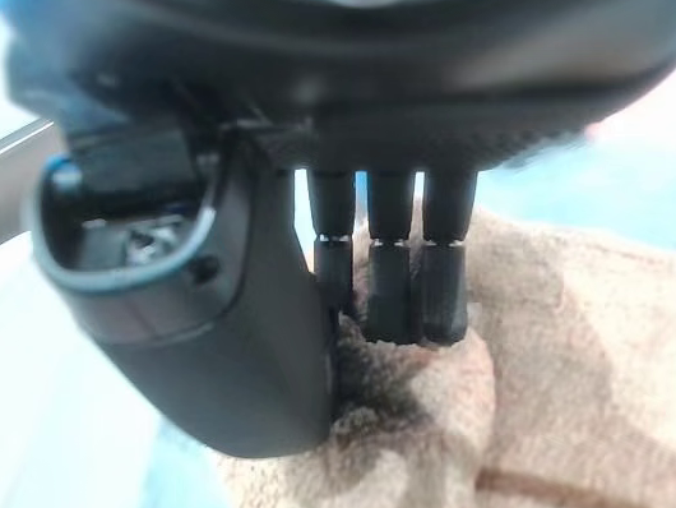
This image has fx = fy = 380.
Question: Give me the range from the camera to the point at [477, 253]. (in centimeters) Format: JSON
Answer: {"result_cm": 15.4}

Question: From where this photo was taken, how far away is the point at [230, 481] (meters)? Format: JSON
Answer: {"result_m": 0.113}

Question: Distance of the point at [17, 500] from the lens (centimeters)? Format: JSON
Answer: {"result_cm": 17.8}

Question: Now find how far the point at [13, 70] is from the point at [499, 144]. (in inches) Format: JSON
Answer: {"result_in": 2.6}

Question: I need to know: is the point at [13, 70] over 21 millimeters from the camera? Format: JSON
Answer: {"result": true}

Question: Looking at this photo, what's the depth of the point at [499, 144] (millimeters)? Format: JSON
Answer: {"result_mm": 62}

